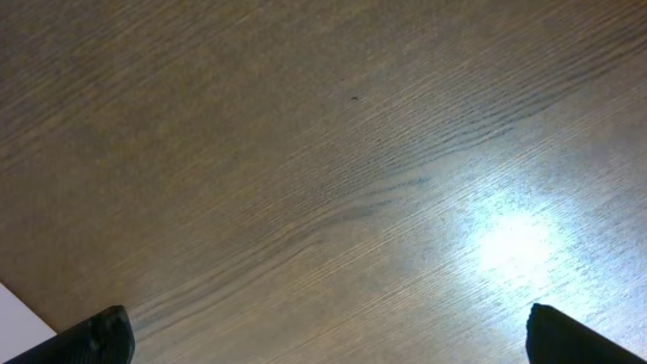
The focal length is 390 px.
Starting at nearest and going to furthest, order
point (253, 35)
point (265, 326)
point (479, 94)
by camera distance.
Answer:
point (253, 35)
point (479, 94)
point (265, 326)

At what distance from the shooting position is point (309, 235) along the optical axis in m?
0.31

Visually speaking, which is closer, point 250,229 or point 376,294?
point 250,229

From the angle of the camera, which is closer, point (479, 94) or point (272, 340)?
point (479, 94)

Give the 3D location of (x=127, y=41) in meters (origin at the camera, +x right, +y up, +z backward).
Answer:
(-0.134, 0.096, -0.262)

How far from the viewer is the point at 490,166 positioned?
1.005 feet

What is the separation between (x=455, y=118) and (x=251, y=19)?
0.542ft

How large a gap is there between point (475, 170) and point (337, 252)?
0.13 metres

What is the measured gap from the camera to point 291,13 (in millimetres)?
268

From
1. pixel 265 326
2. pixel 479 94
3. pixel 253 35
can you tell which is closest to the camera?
pixel 253 35

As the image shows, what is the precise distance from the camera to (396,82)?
28.5 cm

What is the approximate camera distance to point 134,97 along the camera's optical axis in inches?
10.65

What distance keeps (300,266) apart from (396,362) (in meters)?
0.13

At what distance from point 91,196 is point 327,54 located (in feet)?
0.66

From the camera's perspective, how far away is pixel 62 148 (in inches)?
10.78

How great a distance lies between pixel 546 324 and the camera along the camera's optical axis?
8.8 cm

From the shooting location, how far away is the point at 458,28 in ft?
0.92

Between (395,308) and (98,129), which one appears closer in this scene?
(98,129)

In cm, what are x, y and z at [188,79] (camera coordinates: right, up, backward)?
(-9.5, 7.2, -27.1)

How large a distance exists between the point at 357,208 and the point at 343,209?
0.037ft

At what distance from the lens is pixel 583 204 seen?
322mm

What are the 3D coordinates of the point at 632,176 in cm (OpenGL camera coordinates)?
(25.6, 0.5, -32.0)

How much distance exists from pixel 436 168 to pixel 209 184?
17.4 cm
